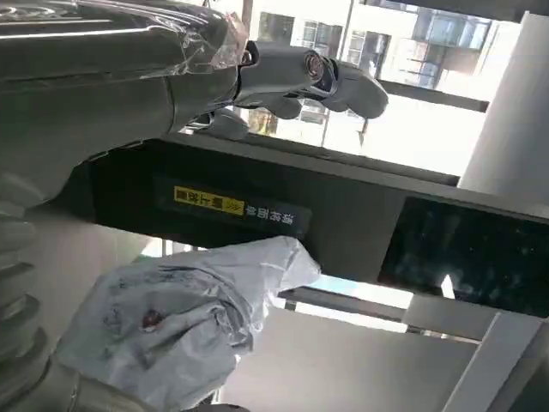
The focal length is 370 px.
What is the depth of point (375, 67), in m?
2.65
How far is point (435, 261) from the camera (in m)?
0.47
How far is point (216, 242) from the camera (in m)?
0.51
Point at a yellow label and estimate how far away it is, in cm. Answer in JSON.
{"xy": [190, 196], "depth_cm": 48.8}
